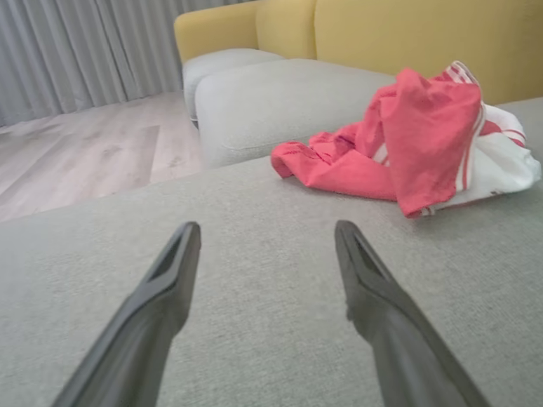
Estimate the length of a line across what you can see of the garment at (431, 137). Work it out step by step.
True size ≈ 23.5 cm
Opposite edges: (282, 177), (514, 116)
Size in the image = √((514 - 282)² + (177 - 116)²) = 240 px
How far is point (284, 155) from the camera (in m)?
0.345
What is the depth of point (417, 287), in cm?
21.2
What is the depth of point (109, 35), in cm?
313.0
